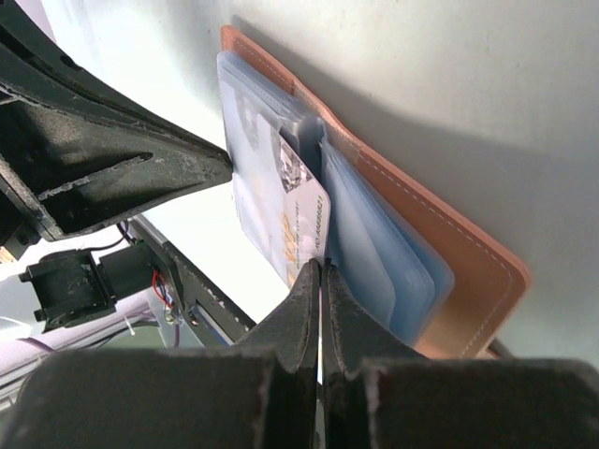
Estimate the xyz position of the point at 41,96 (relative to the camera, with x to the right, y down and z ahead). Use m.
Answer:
(-0.095, -0.047, 0.154)

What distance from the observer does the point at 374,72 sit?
0.394 feet

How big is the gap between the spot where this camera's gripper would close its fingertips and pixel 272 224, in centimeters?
3.3

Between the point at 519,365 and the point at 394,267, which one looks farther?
the point at 394,267

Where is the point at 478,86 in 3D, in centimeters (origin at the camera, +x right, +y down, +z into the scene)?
(4.3, -3.3, 9.4)

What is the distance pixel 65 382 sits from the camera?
33 millimetres

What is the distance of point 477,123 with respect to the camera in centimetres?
9.7

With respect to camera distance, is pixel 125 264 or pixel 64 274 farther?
pixel 125 264

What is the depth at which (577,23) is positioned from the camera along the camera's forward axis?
7.3cm

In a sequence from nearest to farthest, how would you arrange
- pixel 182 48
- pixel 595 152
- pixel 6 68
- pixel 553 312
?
pixel 595 152 → pixel 553 312 → pixel 6 68 → pixel 182 48

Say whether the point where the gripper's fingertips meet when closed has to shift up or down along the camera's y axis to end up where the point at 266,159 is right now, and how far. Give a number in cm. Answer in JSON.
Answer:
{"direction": "up", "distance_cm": 4.2}

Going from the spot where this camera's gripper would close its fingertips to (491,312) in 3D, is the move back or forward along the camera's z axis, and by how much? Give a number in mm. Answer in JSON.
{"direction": "back", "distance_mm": 41}

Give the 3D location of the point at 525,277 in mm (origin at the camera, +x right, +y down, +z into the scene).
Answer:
(58, 13, 99)

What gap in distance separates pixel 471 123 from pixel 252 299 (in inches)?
8.98

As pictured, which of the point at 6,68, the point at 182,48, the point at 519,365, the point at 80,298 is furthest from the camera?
the point at 80,298

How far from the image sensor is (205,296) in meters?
0.416

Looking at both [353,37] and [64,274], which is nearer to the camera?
[353,37]

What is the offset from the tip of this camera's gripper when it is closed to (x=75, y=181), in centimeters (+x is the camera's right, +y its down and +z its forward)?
(-10.3, -3.5, 2.7)

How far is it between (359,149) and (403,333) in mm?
58

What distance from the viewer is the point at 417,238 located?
0.381 ft

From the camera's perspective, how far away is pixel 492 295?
0.349 feet

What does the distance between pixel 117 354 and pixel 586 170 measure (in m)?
0.091

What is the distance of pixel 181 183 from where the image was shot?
0.627 feet

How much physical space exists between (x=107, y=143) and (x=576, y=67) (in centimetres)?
16.8

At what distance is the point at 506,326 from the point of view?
4.39 inches

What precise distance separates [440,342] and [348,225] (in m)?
0.049

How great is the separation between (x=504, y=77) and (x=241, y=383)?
88 mm
